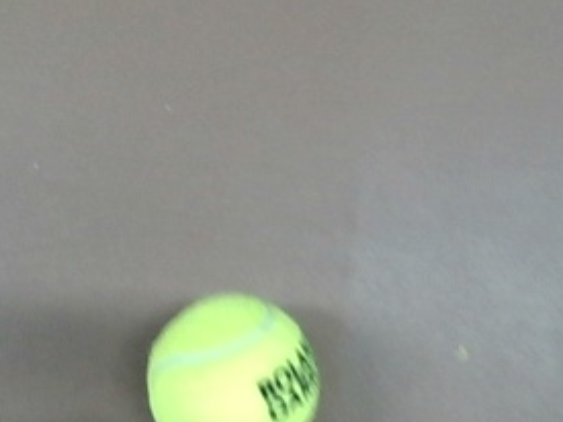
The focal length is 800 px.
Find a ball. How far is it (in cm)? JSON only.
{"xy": [234, 384], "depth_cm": 28.8}
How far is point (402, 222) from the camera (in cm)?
35.4
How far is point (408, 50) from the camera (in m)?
0.36
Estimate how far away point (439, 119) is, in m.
0.36
